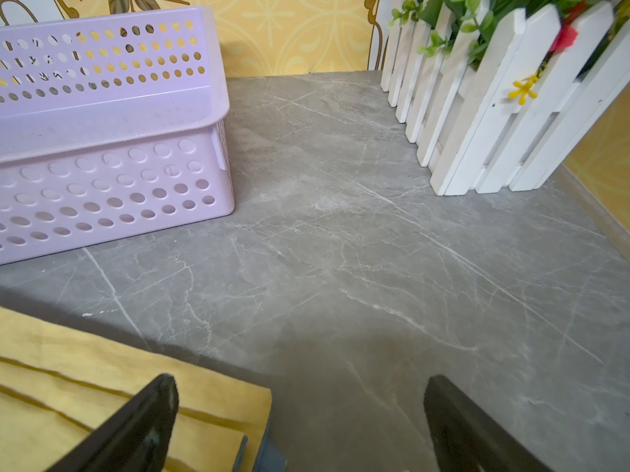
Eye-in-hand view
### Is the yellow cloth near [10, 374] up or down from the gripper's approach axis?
down

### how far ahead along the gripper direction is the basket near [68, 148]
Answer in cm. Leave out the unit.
9.1

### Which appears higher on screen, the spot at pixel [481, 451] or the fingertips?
the fingertips

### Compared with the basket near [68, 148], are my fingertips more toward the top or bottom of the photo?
bottom

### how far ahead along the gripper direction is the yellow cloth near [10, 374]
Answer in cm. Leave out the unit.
3.3

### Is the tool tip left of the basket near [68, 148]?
no

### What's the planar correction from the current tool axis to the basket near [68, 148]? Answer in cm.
12.8 left and 6.3 up

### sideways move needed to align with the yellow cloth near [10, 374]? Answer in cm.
15.3 left

